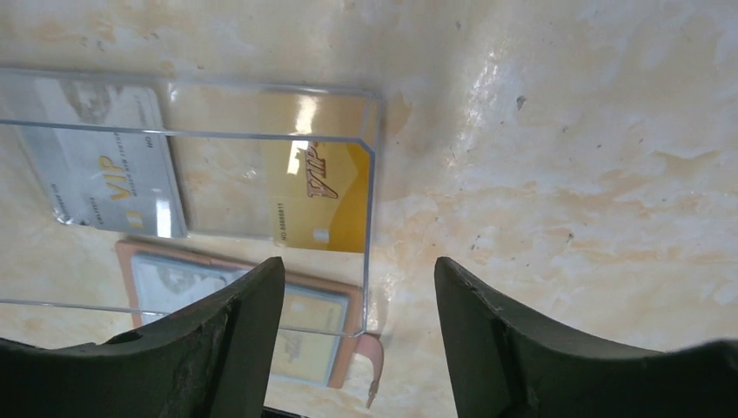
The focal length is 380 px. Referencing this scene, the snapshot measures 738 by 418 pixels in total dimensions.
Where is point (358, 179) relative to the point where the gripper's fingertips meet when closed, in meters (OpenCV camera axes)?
(-0.002, -0.037, 0.045)

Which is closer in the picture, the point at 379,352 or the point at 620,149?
the point at 620,149

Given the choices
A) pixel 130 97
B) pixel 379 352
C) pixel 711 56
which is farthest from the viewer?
pixel 379 352

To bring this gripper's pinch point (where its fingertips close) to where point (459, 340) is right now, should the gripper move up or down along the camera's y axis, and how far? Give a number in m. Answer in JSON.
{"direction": "down", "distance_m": 0.017}

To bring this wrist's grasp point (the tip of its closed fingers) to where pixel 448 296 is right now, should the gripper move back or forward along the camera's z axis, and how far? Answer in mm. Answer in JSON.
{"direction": "back", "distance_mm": 22}

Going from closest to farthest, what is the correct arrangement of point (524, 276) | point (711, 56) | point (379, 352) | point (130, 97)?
point (711, 56) < point (130, 97) < point (524, 276) < point (379, 352)

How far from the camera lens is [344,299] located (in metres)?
0.241

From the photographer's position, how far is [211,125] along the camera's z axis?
0.615ft

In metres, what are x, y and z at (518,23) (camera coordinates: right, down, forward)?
(0.061, -0.077, 0.152)

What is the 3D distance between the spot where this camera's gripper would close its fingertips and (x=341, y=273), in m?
0.087

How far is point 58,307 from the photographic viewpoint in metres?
0.277

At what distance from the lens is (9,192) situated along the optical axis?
0.221 m

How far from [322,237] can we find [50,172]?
0.520 ft

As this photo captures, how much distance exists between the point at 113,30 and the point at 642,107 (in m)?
0.239

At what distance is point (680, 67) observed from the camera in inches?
6.14

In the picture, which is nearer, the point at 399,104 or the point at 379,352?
the point at 399,104

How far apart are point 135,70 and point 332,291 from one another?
0.523 feet

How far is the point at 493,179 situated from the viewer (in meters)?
0.191

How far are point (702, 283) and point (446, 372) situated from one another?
0.168m

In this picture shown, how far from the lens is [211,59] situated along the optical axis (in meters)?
0.170

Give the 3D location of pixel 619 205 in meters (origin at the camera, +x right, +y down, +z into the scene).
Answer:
(0.129, -0.003, 0.193)

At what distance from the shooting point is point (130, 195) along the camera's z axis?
0.214 m

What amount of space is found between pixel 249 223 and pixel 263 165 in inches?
1.58

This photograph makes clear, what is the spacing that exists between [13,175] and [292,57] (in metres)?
0.183

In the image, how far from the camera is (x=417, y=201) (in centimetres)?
20.1

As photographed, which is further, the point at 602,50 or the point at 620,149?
the point at 620,149

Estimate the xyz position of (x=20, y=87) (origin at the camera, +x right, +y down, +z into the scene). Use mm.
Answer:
(-173, -62, 185)
